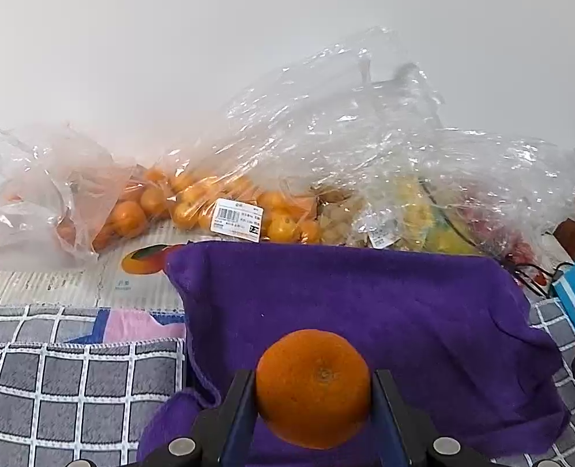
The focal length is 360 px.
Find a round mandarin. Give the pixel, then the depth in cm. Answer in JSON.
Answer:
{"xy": [314, 388], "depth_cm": 9.8}

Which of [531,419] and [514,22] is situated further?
[514,22]

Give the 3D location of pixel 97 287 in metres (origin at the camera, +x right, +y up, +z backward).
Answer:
(-0.187, -0.046, -0.310)

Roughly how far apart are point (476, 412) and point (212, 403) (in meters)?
0.228

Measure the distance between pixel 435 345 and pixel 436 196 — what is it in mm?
176

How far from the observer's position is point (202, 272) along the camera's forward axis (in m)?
0.302

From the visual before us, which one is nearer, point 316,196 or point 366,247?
point 366,247

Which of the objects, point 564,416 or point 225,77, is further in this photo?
point 225,77

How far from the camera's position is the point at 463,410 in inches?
10.05

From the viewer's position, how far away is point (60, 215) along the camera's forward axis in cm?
23.8

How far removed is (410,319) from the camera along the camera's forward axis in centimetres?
32.9

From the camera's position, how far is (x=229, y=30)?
1.106 feet

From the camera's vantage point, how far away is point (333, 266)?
1.139 feet

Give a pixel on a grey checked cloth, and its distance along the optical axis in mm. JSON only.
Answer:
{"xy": [48, 408], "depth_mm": 210}

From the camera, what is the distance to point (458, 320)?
33.8 cm

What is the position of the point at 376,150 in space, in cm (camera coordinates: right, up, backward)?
(9.8, 9.6, -38.5)

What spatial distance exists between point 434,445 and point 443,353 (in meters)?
0.271

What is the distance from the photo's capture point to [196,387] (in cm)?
22.2

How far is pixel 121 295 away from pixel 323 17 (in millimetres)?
352

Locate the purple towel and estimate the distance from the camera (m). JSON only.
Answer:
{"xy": [377, 310], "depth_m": 0.334}
